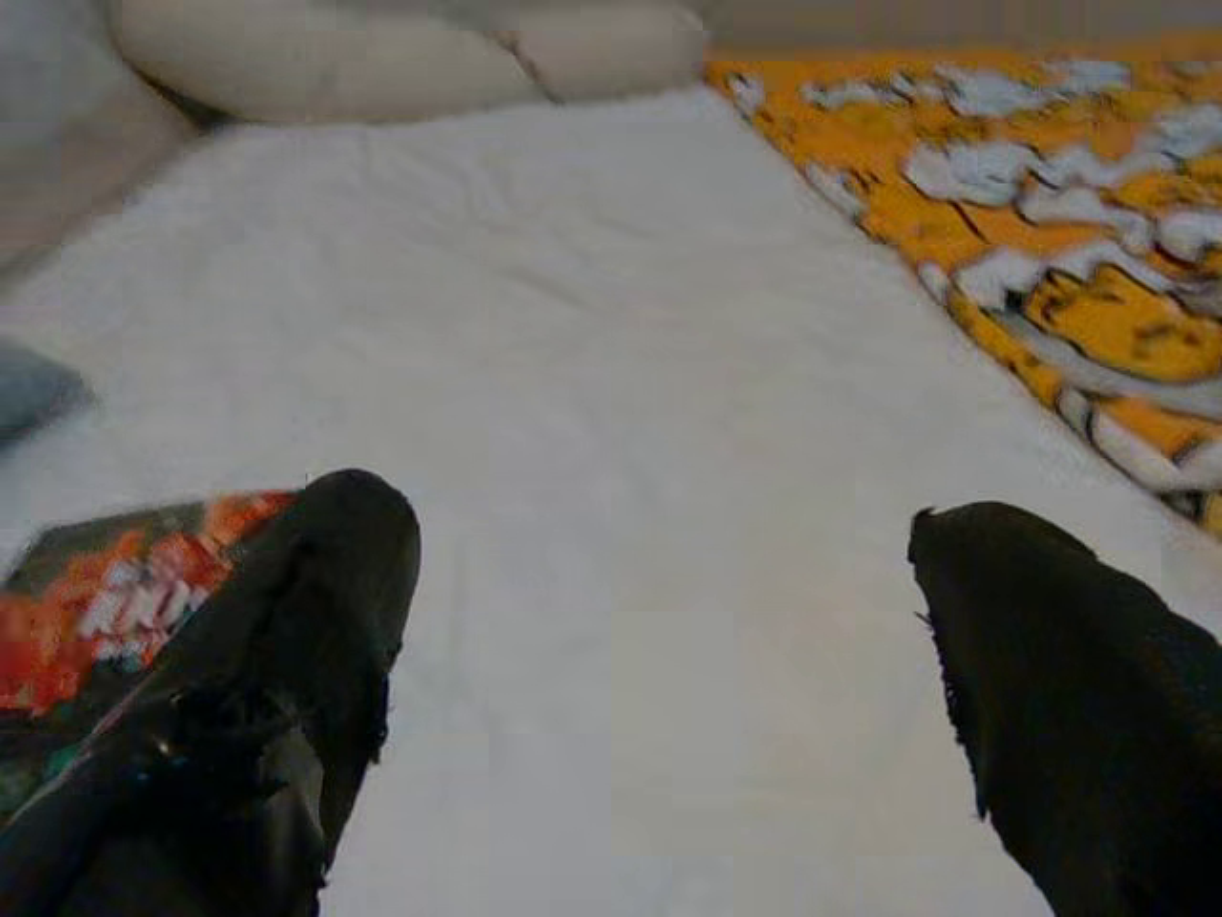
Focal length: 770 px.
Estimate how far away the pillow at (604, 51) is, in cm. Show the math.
Physical span ≈ 26.5 cm
Opposite edges: (519, 56), (706, 46)
Span in the image = √((706 − 519)² + (56 − 46)²) = 187 px
Distance from the camera = focal length × physical span / span in the image = 770 × 26.5 / 187 = 109.1 cm
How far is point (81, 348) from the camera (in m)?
0.551
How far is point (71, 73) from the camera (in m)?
0.837
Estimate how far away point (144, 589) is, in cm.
34.5
